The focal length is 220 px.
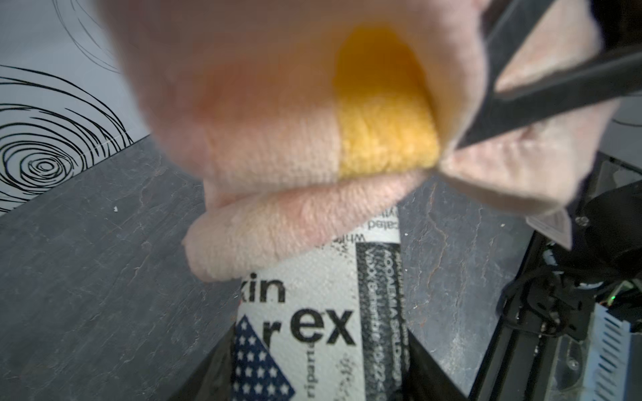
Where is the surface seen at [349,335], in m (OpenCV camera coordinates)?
(0.010, 0.039, 0.070)

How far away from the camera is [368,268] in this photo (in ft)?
0.246

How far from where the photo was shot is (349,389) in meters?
0.067

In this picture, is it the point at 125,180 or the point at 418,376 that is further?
the point at 125,180

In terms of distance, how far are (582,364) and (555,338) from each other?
33mm

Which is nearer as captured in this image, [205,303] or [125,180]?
[205,303]

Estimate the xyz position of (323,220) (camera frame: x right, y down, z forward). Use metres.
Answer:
(0.001, 0.005, 0.067)

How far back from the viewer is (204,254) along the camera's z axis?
73 millimetres

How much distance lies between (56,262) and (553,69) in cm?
57.5

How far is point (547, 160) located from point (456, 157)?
27 millimetres

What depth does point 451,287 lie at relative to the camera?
0.332 meters

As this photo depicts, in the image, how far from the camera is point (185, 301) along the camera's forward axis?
32.3 cm

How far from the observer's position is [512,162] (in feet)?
0.209

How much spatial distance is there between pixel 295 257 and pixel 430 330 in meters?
0.310

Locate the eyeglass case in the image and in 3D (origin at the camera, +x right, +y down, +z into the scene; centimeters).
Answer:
(312, 329), at (-0.2, 3.8, 7.2)

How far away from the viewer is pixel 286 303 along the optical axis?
75mm

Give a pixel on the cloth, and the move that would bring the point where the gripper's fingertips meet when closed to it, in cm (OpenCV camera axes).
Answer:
[295,156], offset (-0.5, -6.0, -4.5)

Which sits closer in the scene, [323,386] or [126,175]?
[323,386]

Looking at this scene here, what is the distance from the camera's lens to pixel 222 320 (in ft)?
1.014
